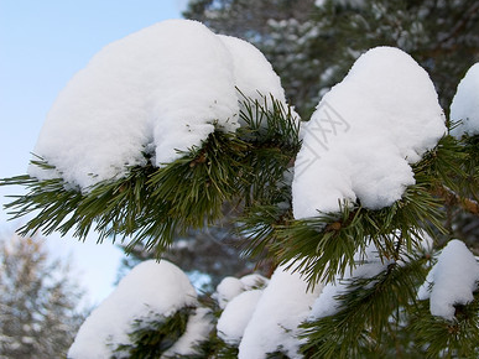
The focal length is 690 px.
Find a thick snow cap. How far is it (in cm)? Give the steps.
Pixel: (150, 102)
Edge pixels: (29, 171), (256, 50)
Size in the image = sqrt((256 - 29)^2 + (171 - 50)^2) = 257 px
True size ≈ 27.0 cm
Depth = focal length * true size / size in the image = 690 * 27.0 / 257 = 72.5 cm
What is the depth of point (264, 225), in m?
0.813
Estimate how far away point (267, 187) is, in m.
0.836
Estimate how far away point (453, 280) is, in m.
0.912
